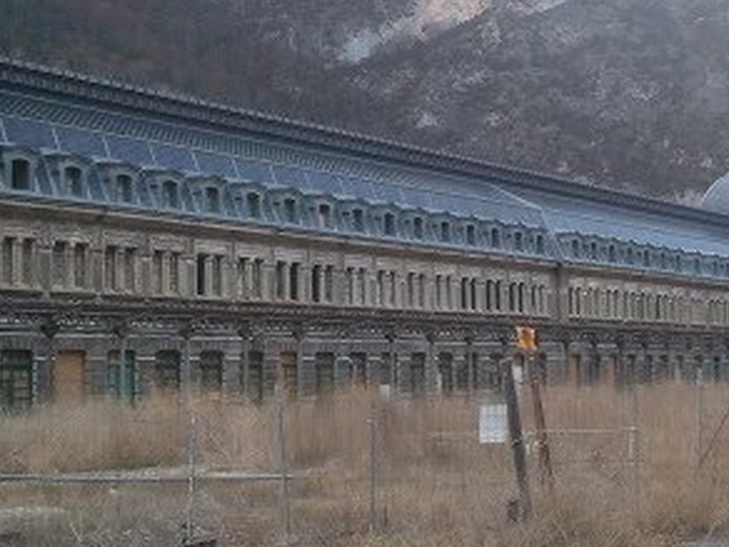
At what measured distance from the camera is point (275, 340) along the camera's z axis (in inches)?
2253

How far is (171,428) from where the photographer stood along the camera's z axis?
34.2m

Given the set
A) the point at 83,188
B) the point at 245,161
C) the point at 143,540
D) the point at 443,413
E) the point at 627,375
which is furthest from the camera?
the point at 627,375

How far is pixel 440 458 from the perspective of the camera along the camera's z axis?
101 feet

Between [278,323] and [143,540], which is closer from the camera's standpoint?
[143,540]

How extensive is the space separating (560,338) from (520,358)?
4491cm

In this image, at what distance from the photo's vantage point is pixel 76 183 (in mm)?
53652

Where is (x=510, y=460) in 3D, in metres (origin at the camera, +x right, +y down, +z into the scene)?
(2.77, 3.55, 28.41)

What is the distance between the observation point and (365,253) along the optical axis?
65903 mm

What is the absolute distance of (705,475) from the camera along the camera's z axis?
24.0 metres

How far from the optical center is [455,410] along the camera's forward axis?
3433 cm

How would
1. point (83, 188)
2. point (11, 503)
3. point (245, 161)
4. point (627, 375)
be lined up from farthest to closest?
point (627, 375)
point (245, 161)
point (83, 188)
point (11, 503)

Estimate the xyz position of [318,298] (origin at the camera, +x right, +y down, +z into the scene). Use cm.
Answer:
(-191, 104, 6315)

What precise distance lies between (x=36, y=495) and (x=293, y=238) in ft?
115

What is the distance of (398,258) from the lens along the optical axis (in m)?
67.9

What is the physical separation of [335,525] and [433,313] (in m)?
44.4

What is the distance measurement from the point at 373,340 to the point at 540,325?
1263cm

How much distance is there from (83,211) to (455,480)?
29267mm

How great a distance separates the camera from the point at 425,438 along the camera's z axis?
101 feet

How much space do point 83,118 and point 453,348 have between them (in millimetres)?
19338

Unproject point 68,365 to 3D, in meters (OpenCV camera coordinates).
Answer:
(-9.45, 2.95, 48.97)

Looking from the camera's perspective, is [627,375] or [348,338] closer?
[348,338]
